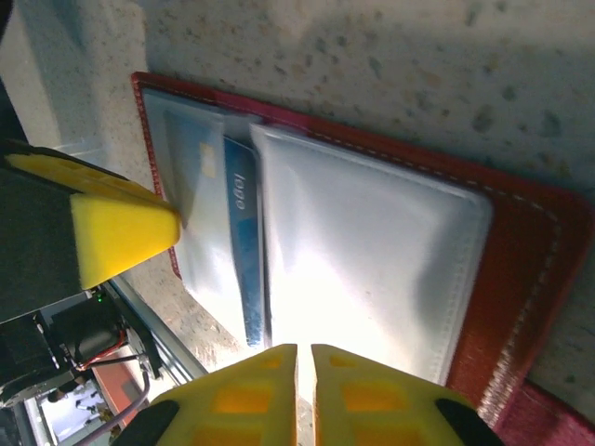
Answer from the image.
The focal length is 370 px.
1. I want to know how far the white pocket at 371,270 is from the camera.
0.083 m
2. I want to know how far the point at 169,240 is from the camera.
0.147 m
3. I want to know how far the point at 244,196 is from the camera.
0.108 m
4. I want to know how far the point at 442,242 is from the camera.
0.067 m
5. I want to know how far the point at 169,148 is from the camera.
0.136 m
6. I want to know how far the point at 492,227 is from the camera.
0.061 m
